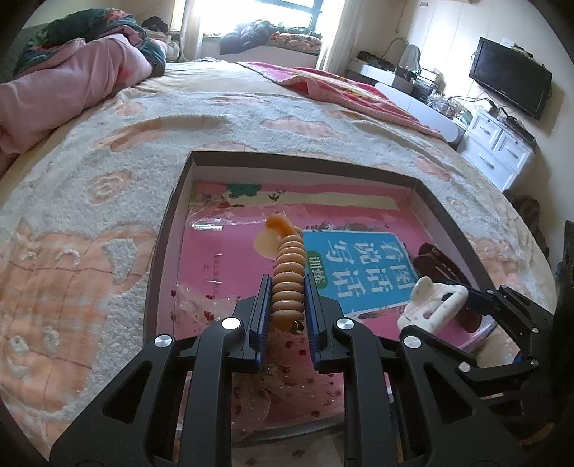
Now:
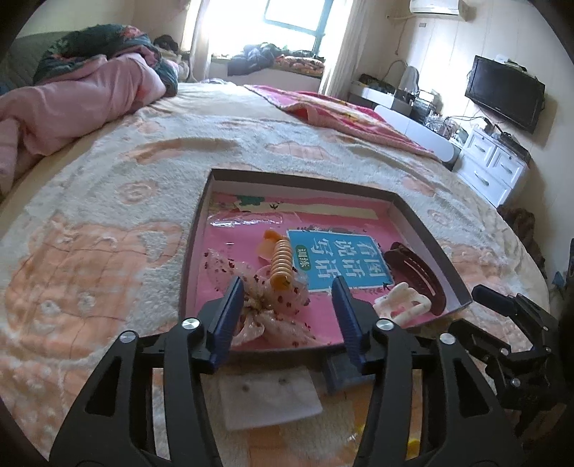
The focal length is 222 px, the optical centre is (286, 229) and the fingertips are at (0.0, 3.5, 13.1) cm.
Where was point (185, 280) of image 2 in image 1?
[152, 313]
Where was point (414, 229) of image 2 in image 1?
[440, 222]
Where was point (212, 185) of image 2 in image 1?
[193, 172]
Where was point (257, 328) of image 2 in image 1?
[261, 401]
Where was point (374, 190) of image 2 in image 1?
[390, 173]
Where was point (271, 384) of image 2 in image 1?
[283, 456]
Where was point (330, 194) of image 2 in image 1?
[341, 179]
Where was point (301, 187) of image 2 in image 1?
[306, 171]
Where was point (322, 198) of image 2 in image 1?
[332, 184]
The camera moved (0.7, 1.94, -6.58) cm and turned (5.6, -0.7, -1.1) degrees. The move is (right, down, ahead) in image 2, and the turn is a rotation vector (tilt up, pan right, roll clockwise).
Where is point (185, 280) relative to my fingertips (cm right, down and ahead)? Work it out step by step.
In image 1: (152, 313)
Lens distortion: too large to triangulate
Depth ~ 14.9 cm
Right of the camera ~ -7.5 cm
Down from the camera ~ 3.8 cm
From the fingertips = (right, down, depth) - fingertips = (-7.5, 3.8, 14.9) - (0.0, 3.5, 13.1) = (-7.5, 0.3, 1.8) cm
Between the fingers? no
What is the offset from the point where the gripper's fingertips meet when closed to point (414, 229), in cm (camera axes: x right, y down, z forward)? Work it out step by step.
In image 1: (440, 222)
Lens distortion: too large to triangulate
Depth ~ 30.2 cm
Right of the camera ~ 19.9 cm
Down from the camera ~ 0.1 cm
From the fingertips = (right, down, depth) - fingertips = (19.9, 0.1, 30.2) - (0.0, 3.5, 13.1) = (19.9, -3.4, 17.1) cm
Between the fingers? no
